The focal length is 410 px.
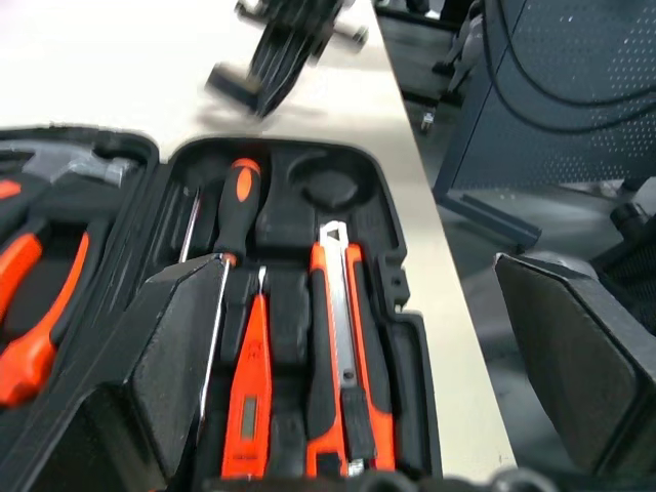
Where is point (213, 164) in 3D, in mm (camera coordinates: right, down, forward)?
(-78, -56, 275)

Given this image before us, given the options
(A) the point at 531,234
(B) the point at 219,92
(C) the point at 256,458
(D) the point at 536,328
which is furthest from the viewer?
(A) the point at 531,234

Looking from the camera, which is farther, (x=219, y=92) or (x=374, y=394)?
(x=219, y=92)

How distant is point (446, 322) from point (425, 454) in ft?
0.28

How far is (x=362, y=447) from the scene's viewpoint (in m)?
0.16

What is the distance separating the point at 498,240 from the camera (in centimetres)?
127.0

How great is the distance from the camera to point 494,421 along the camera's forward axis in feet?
0.62

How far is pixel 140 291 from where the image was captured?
7.4cm

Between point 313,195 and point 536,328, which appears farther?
point 313,195

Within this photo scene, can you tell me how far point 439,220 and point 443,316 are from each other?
0.264 feet

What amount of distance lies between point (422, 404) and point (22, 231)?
0.22 meters

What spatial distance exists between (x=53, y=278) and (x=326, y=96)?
273 millimetres

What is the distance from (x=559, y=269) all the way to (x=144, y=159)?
0.26 meters

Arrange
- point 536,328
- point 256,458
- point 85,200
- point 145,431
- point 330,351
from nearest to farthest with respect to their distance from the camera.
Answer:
point 145,431, point 536,328, point 256,458, point 330,351, point 85,200

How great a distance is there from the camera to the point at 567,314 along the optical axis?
7.4 cm

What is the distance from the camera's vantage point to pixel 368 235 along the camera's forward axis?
23.8 centimetres

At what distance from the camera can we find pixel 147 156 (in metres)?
0.27

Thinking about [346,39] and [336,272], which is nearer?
[336,272]

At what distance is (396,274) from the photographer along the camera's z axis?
0.21 meters

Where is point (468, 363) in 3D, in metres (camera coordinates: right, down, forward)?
(0.074, 0.061, 0.210)

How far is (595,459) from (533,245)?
126.2 cm

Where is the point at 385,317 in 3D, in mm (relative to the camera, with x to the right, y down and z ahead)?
(29, 35, 201)

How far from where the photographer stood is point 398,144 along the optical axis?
34.3cm
